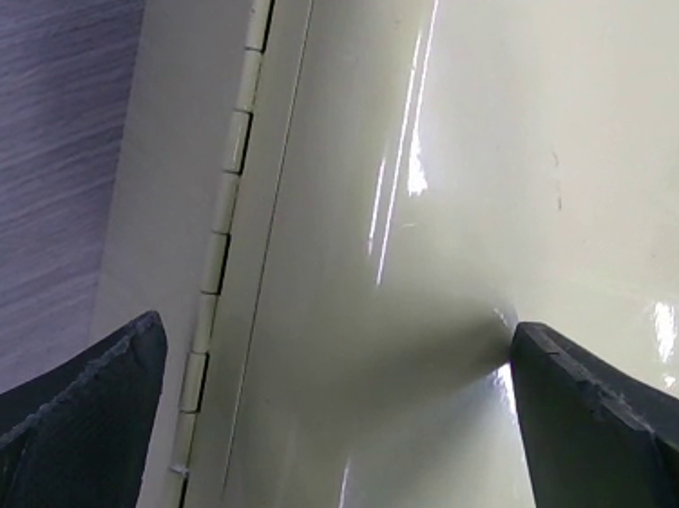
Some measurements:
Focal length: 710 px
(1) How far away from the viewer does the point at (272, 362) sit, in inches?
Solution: approx. 5.3 in
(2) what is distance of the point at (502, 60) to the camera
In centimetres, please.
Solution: approx. 13.8 cm
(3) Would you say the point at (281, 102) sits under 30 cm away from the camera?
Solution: yes
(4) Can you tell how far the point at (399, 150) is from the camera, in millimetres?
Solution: approx. 131 mm
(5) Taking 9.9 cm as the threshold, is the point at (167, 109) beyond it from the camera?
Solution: yes
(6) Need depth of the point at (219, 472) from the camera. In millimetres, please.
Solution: approx. 140 mm
